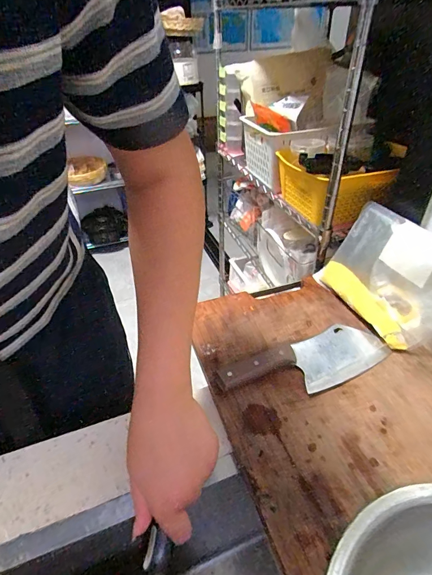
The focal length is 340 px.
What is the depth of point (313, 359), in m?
0.466
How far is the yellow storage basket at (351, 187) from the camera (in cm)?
66.6
